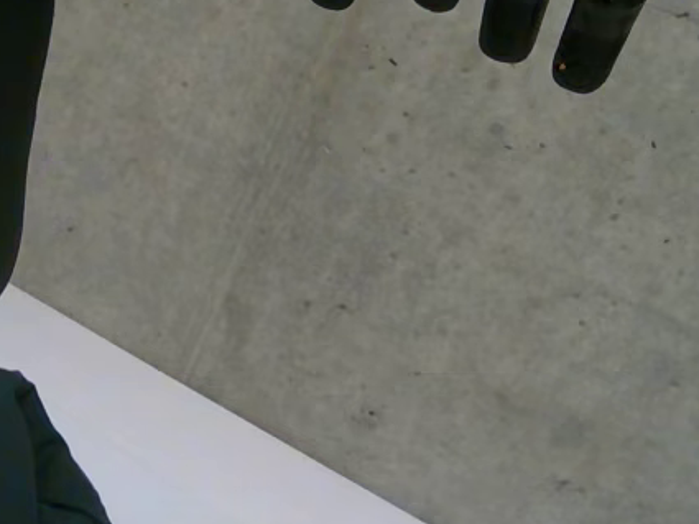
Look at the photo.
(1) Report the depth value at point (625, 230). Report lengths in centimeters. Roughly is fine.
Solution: 63 cm
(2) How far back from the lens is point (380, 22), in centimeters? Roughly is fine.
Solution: 67 cm
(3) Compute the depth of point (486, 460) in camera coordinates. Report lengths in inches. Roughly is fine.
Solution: 27 in
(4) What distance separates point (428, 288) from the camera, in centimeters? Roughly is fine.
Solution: 68 cm
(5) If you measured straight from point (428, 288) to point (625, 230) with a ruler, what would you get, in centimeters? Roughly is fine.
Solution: 20 cm
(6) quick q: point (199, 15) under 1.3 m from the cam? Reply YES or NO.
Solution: YES
